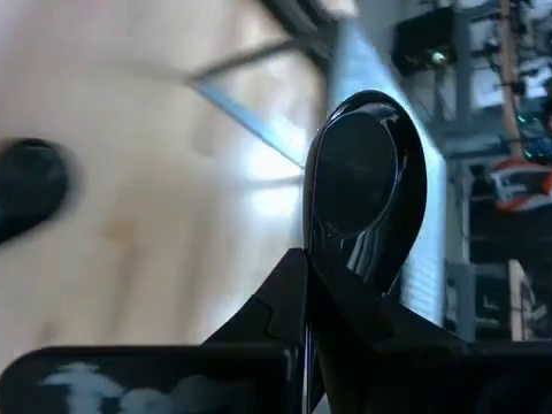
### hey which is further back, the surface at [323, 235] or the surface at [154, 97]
I think the surface at [154, 97].

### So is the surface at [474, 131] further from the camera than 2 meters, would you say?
Yes

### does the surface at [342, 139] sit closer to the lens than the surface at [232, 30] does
Yes

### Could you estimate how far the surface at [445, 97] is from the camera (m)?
Looks like 3.319 meters.

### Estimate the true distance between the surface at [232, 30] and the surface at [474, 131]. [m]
Around 3.308 meters.

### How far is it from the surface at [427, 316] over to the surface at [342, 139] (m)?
Looks like 0.258 meters.

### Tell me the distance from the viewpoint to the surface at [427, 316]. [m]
It's 0.334 meters away.

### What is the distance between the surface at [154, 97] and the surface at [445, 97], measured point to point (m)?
Around 3.538 meters, point to point.

